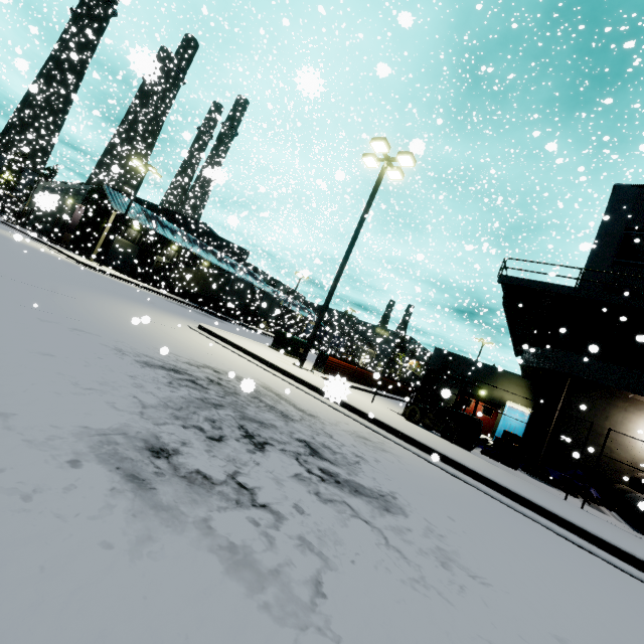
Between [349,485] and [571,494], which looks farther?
[571,494]

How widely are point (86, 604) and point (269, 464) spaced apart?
2.25 meters

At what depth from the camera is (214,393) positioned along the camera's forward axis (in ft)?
17.6

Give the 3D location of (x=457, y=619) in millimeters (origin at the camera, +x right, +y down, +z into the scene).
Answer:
(970, 2132, 2309)

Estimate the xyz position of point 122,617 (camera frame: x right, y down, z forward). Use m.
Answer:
(-0.87, 1.29, 1.41)

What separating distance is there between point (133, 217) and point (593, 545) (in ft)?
126

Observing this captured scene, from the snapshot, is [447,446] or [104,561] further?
[447,446]

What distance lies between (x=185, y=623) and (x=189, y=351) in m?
7.29

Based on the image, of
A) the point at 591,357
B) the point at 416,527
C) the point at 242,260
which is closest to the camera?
the point at 416,527

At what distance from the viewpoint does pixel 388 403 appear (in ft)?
54.8

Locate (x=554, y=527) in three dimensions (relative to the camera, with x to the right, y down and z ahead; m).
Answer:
(4.19, 3.70, 5.79)

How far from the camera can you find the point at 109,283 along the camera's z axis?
18516mm

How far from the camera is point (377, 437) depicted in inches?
297

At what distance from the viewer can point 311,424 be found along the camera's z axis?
612 cm

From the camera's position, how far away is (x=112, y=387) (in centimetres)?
381

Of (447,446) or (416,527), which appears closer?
(416,527)

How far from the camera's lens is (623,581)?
475 centimetres

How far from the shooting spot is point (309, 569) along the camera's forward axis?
2.19m

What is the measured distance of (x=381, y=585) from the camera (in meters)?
2.34

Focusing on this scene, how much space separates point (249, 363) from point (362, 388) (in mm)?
8265

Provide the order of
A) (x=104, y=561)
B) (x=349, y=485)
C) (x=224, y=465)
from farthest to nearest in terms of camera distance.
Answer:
(x=349, y=485) → (x=224, y=465) → (x=104, y=561)

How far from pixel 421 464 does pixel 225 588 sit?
569cm

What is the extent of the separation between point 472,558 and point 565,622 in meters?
0.81
